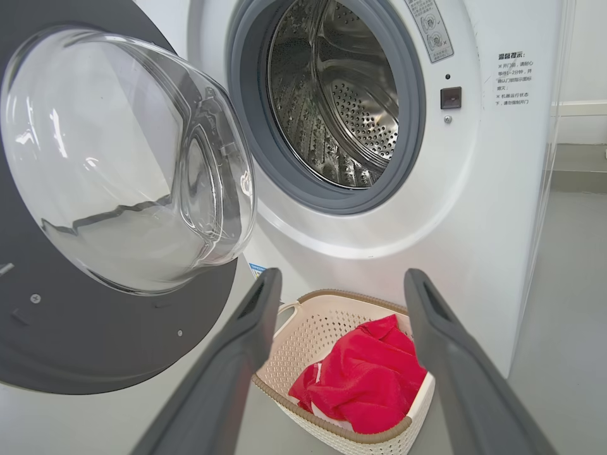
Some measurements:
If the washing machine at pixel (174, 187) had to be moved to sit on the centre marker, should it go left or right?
right

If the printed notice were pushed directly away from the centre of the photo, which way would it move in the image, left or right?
right

